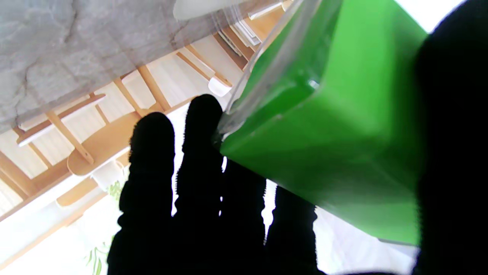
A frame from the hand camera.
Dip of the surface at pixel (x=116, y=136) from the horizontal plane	72°
